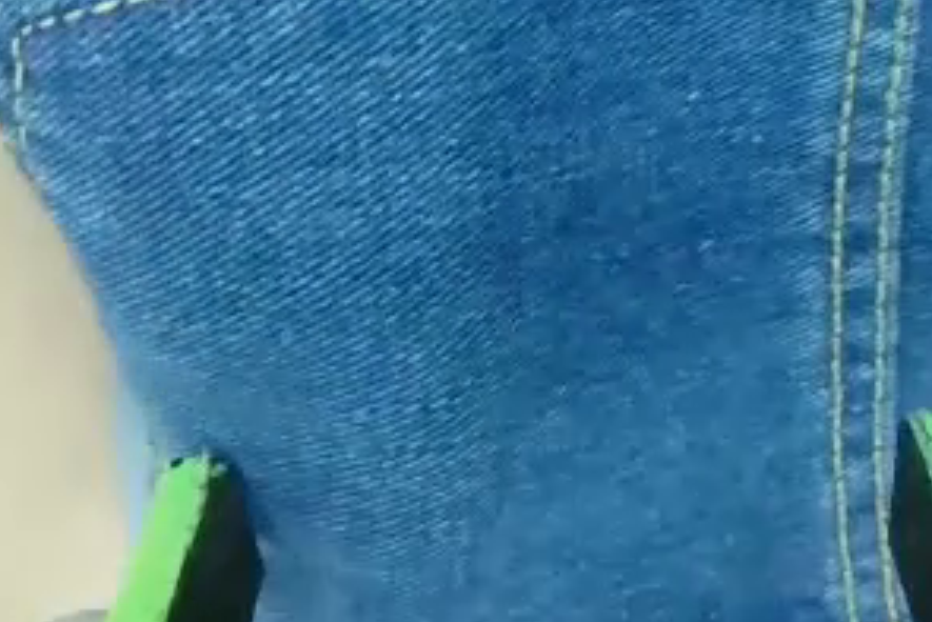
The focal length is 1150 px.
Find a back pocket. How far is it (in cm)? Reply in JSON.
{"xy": [472, 187], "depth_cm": 12.6}
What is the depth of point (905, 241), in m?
0.150
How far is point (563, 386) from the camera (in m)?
0.141
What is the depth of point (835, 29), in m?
0.137
